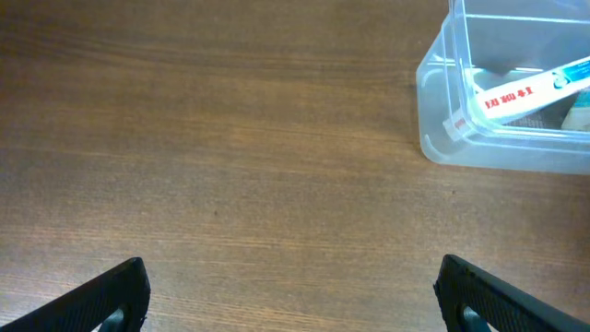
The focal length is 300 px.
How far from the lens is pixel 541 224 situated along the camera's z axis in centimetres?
27.7

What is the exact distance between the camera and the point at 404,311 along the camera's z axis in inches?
9.99

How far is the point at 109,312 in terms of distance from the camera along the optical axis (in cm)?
7.6

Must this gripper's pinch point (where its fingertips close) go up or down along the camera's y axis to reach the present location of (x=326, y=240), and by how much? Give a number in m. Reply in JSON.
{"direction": "down", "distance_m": 0.031}

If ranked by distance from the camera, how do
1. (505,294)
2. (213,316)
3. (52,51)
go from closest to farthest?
(505,294), (213,316), (52,51)

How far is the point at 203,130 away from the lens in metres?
0.294

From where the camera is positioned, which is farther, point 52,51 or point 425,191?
point 52,51

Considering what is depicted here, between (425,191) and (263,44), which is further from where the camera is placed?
(263,44)

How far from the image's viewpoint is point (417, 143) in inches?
11.66

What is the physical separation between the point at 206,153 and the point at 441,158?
22.5cm

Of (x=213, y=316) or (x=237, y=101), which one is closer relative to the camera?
(x=213, y=316)

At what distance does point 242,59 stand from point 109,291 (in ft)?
0.928

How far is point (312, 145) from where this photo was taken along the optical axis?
29.3cm

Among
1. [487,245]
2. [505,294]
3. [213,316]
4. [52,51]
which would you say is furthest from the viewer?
[52,51]

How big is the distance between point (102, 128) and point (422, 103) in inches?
12.66

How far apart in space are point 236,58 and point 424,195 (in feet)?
0.774

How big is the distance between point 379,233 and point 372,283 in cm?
4.3

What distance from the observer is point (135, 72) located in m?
0.310

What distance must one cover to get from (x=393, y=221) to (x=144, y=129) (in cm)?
25.4

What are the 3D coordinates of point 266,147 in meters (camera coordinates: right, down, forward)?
(-0.028, -0.020, 0.290)

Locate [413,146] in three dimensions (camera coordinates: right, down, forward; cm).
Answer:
(11.6, -2.1, 29.5)

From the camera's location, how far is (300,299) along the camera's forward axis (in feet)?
0.833

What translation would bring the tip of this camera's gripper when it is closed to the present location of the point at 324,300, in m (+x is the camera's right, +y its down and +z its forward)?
(0.026, 0.079, 0.159)

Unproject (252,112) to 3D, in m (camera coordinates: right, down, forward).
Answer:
(-0.044, -0.054, 0.300)

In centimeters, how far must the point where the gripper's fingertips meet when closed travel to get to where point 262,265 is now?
17.5

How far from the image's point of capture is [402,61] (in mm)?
322

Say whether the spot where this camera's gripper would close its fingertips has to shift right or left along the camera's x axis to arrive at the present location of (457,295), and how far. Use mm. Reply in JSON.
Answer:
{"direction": "right", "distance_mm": 47}
